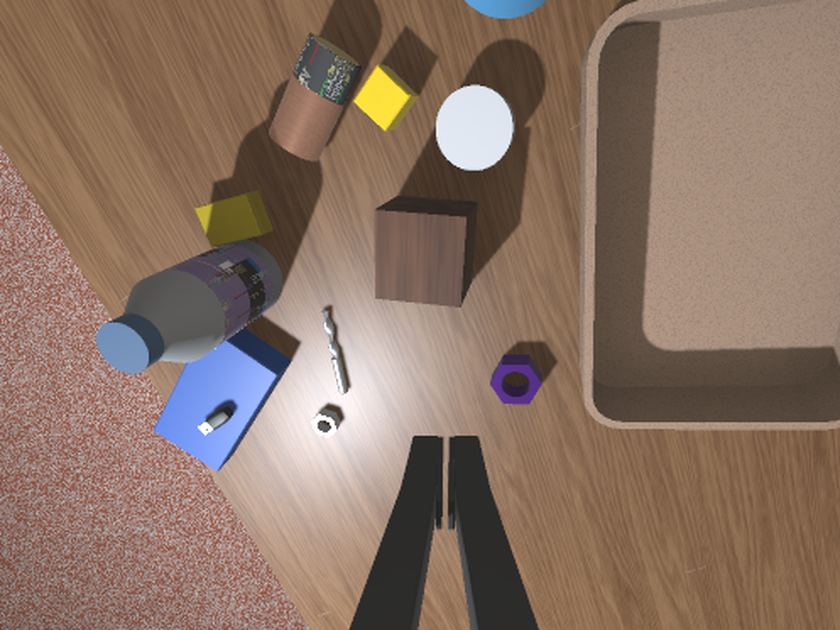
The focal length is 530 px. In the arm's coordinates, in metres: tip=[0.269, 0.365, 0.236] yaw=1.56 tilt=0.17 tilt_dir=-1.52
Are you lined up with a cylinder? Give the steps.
Cylinder: pixel (475, 127)
Going straight down, the gripper lands at: (497, 275)
Error right in the picture: about -0.015 m
Error up in the picture: about 0.093 m
Picture right, in the arm's axes = (cos(yaw), sin(yaw)) = (cos(1.56), sin(1.56)) = (0.011, 1.000)
Picture up, in the arm's axes = (-sin(yaw), cos(yaw)) = (-1.000, 0.011)
Move = error right * picture right + error up * picture up = -0.015 * (0.011, 1.000) + 0.093 * (-1.000, 0.011) = (-0.093, -0.014) m
New position = tip + move = (0.269, 0.365) + (-0.093, -0.014) = (0.176, 0.351) m
Length of the move = sqrt((-0.093)^2 + (-0.014)^2) = 0.094 m
Lined up (within 0.02 m)? 0.094 >= 0.02, so no
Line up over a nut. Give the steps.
Nut: pixel (512, 391)
Going straight down, the gripper lands at: (497, 275)
Error right in the picture: about 0.017 m
Error up in the picture: about -0.085 m
Picture right, in the arm's axes = (cos(yaw), sin(yaw)) = (cos(1.56), sin(1.56)) = (0.011, 1.000)
Picture up, in the arm's axes = (-sin(yaw), cos(yaw)) = (-1.000, 0.011)
Move = error right * picture right + error up * picture up = 0.017 * (0.011, 1.000) + (-0.085) * (-1.000, 0.011) = (0.085, 0.016) m
New position = tip + move = (0.269, 0.365) + (0.085, 0.016) = (0.354, 0.381) m
Length of the move = sqrt(0.085^2 + 0.016^2) = 0.086 m
Already lined up (within 0.02 m)? 0.086 >= 0.02, so no
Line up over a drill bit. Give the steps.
Drill bit: pixel (335, 355)
Going straight down, the gripper lands at: (497, 275)
Error right in the picture: about -0.120 m
Error up in the picture: about -0.069 m
Picture right, in the arm's axes = (cos(yaw), sin(yaw)) = (cos(1.56), sin(1.56)) = (0.011, 1.000)
Picture up, in the arm's axes = (-sin(yaw), cos(yaw)) = (-1.000, 0.011)
Move = error right * picture right + error up * picture up = -0.120 * (0.011, 1.000) + (-0.069) * (-1.000, 0.011) = (0.068, -0.121) m
New position = tip + move = (0.269, 0.365) + (0.068, -0.121) = (0.337, 0.244) m
Length of the move = sqrt(0.068^2 + (-0.121)^2) = 0.139 m
Already lined up (within 0.02 m)? 0.139 >= 0.02, so no
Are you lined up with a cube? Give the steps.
Cube: pixel (425, 250)
Going straight down, the gripper lands at: (497, 275)
Error right in the picture: about -0.039 m
Error up in the picture: about 0.028 m
Picture right, in the arm's axes = (cos(yaw), sin(yaw)) = (cos(1.56), sin(1.56)) = (0.011, 1.000)
Picture up, in the arm's axes = (-sin(yaw), cos(yaw)) = (-1.000, 0.011)
Move = error right * picture right + error up * picture up = -0.039 * (0.011, 1.000) + 0.028 * (-1.000, 0.011) = (-0.028, -0.039) m
New position = tip + move = (0.269, 0.365) + (-0.028, -0.039) = (0.241, 0.326) m
Length of the move = sqrt((-0.028)^2 + (-0.039)^2) = 0.048 m
Lined up (within 0.02 m)? 0.048 >= 0.02, so no
